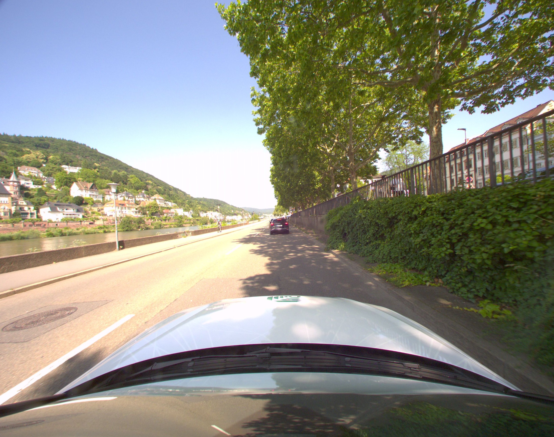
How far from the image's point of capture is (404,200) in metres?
4.68

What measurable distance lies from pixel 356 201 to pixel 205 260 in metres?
6.63

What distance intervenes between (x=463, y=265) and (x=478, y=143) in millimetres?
2073

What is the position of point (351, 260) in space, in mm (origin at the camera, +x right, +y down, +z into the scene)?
(2186, 1343, 6454)

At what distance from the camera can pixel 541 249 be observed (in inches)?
90.6

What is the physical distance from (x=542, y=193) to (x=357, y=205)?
5.81 meters

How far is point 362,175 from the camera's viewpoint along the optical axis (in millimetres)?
30904

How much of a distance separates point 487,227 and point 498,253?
365 millimetres

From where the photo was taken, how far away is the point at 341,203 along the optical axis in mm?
11704

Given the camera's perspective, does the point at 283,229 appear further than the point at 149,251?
Yes

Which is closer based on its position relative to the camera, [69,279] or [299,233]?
[69,279]

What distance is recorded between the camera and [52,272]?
7300 millimetres

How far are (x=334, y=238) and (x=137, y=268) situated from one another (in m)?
8.23

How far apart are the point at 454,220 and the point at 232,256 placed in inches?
290

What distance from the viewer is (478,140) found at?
11.5 feet

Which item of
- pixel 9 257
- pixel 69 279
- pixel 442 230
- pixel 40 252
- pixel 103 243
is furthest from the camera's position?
pixel 103 243

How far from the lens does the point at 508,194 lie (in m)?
2.67

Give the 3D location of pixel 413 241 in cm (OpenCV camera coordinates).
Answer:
(273, 49, 427)

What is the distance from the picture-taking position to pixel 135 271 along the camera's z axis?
7131 millimetres

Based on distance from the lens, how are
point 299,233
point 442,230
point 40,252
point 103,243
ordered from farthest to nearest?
point 299,233 → point 103,243 → point 40,252 → point 442,230

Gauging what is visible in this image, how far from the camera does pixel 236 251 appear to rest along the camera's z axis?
9790 millimetres

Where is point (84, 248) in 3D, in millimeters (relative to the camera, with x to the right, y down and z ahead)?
(-9911, 1550, 10486)
